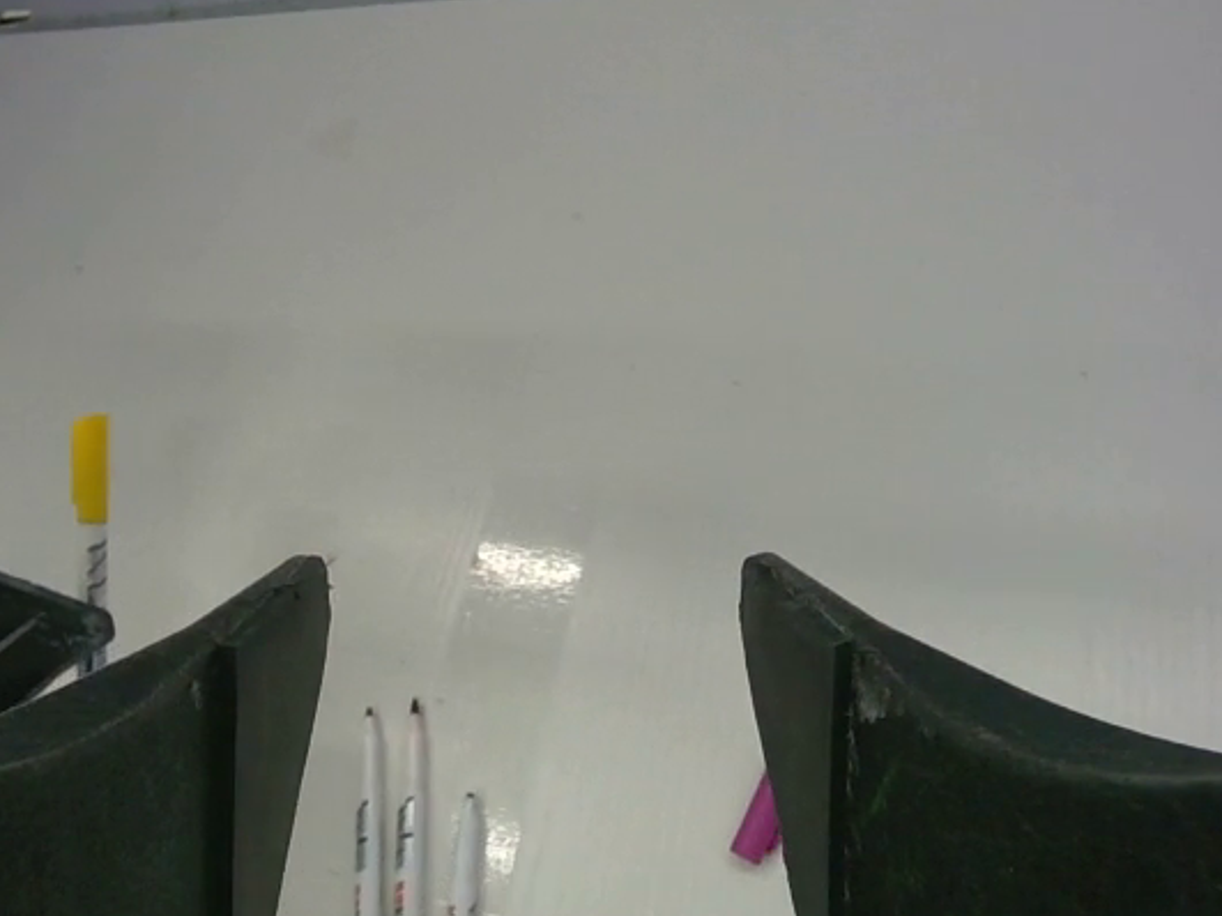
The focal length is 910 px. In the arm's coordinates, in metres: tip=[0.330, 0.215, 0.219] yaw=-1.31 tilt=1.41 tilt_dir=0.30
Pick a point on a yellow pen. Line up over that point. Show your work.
Yellow pen: pixel (93, 431)
Where the gripper would land: (699, 790)
Gap right in the picture ≈ -0.206 m
Gap up in the picture ≈ 0.126 m
Picture right, in the arm's axes = (cos(yaw), sin(yaw)) = (cos(-1.31), sin(-1.31)) = (0.258, -0.966)
Picture up, in the arm's axes = (-sin(yaw), cos(yaw)) = (0.966, 0.258)
Move = gap right * picture right + gap up * picture up = -0.206 * (0.258, -0.966) + 0.126 * (0.966, 0.258) = (0.069, 0.232) m
Target = tip + move = (0.330, 0.215) + (0.069, 0.232) = (0.399, 0.447) m
Distance to move = sqrt(0.069^2 + 0.232^2) = 0.242 m
Lined up already (within 0.02 m)? 0.242 >= 0.02, so no
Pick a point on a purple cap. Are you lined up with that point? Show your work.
Purple cap: pixel (758, 836)
Where the gripper would land: (699, 790)
Gap right in the picture ≈ 0.019 m
Gap up in the picture ≈ -0.018 m
Picture right, in the arm's axes = (cos(yaw), sin(yaw)) = (cos(-1.31), sin(-1.31)) = (0.258, -0.966)
Picture up, in the arm's axes = (-sin(yaw), cos(yaw)) = (0.966, 0.258)
Move = gap right * picture right + gap up * picture up = 0.019 * (0.258, -0.966) + (-0.018) * (0.966, 0.258) = (-0.012, -0.023) m
Target = tip + move = (0.330, 0.215) + (-0.012, -0.023) = (0.318, 0.192) m
Distance to move = sqrt((-0.012)^2 + (-0.023)^2) = 0.026 m
Lined up (within 0.02 m)? 0.026 >= 0.02, so no
